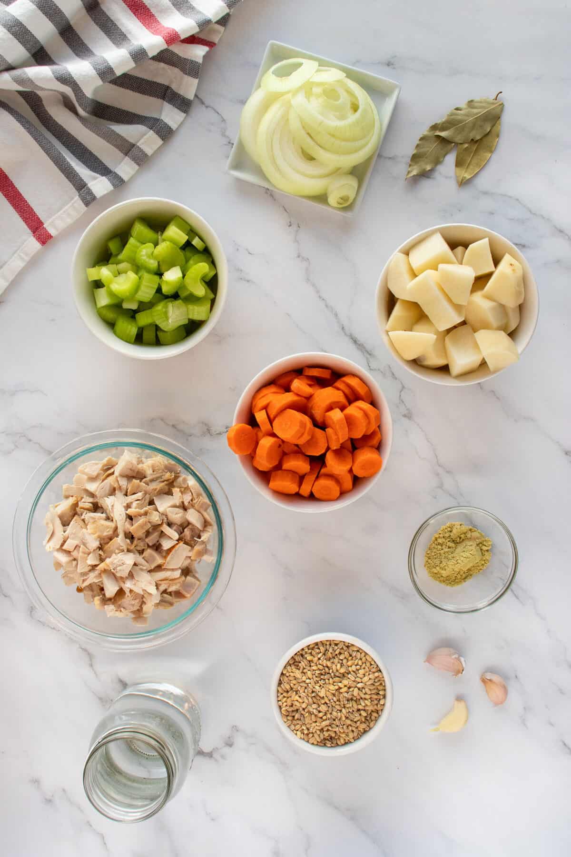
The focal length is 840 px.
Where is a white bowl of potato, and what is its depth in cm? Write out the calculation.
Pixel: (456, 303)
Opposite edges: (381, 327), (533, 279)
Apparent size = √((533 − 381)² + (327 − 279)²) = 159 px
Real size ≈ 12.0 cm
Distance from the camera = focal length × real size ÷ apparent size = 840 × 12.0 ÷ 159 = 63.4 cm
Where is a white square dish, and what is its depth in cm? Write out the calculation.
Pixel: (365, 79)
Opposite edges: (241, 178), (385, 77)
Apparent size = √((385 − 241)² + (178 − 77)²) = 176 px
Real size ≈ 14.5 cm
Distance from the camera = focal length × real size ÷ apparent size = 840 × 14.5 ÷ 176 = 69.2 cm
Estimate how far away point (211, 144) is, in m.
0.705
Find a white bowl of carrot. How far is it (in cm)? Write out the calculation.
Pixel: (311, 432)
Opposite edges: (233, 451), (388, 413)
Apparent size = √((388 − 233)² + (451 − 413)²) = 160 px
Real size ≈ 12.2 cm
Distance from the camera = focal length × real size ÷ apparent size = 840 × 12.2 ÷ 160 = 64.0 cm
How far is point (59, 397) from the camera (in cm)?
72.0
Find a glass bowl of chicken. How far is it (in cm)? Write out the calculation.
Pixel: (124, 539)
Opposite edges: (28, 484), (221, 594)
Apparent size = √((221 − 28)² + (594 − 484)²) = 222 px
Real size ≈ 17.3 cm
Distance from the camera = focal length × real size ÷ apparent size = 840 × 17.3 ÷ 222 = 65.5 cm
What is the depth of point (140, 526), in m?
0.624
